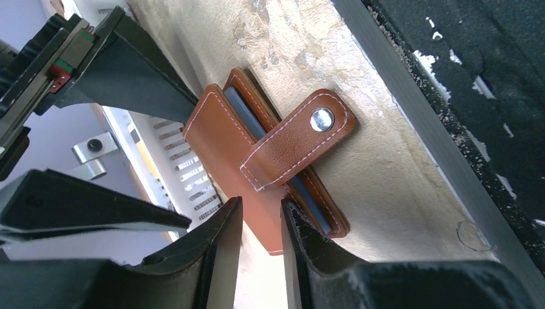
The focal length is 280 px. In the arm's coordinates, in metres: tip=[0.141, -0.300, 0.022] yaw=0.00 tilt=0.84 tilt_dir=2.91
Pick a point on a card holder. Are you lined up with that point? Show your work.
Card holder: pixel (247, 163)
Where the gripper would land if lowered straight down: (269, 197)
Gap right in the image ≈ -0.012 m
Gap up in the image ≈ 0.020 m
Image right, in the arm's axes = (cos(yaw), sin(yaw)) = (cos(0.00), sin(0.00)) = (1.000, 0.000)
Image up, in the arm's axes = (-sin(yaw), cos(yaw)) = (0.000, 1.000)
Move = gap right × image right + gap up × image up = -0.012 × (1.000, 0.000) + 0.020 × (0.000, 1.000) = (-0.012, 0.020) m
Target = tip + move = (0.141, -0.300) + (-0.012, 0.020) = (0.129, -0.280) m
Distance to move = √((-0.012)² + 0.020²) = 0.023 m
Lined up (within 0.02 m)? 0.023 ≥ 0.02, so no
